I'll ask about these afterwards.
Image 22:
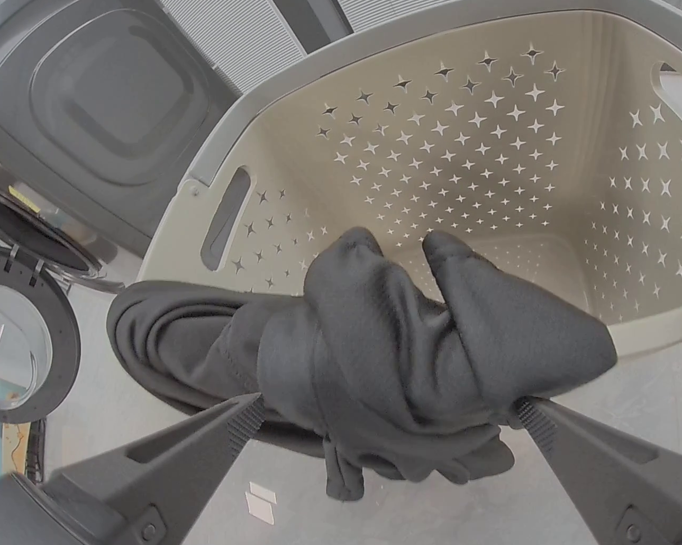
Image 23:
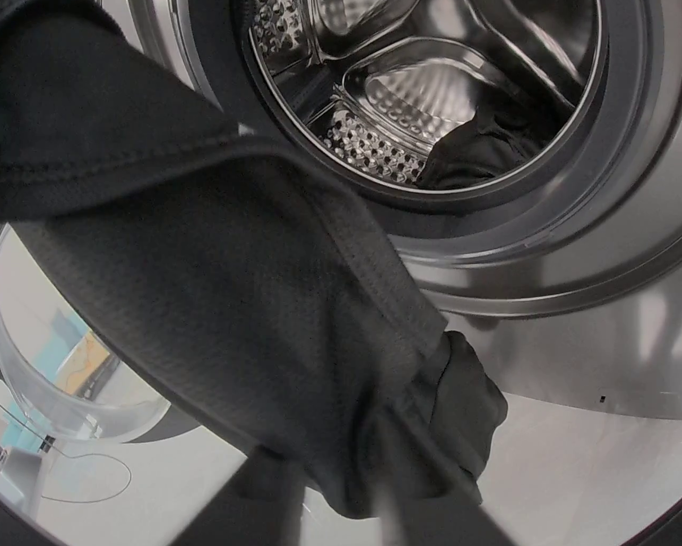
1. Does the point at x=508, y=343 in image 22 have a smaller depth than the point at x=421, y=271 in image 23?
yes
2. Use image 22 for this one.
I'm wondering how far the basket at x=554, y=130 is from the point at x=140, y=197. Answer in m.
0.515 m
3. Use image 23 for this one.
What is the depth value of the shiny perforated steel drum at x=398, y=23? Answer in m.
0.302 m
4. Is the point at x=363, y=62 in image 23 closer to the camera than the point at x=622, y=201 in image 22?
no
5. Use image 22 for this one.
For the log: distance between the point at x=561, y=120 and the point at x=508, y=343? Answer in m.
0.266 m
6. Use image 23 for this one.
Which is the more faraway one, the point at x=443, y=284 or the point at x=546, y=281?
the point at x=443, y=284
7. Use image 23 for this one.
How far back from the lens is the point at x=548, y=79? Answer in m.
0.257 m
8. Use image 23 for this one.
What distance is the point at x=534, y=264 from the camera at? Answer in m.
0.167 m
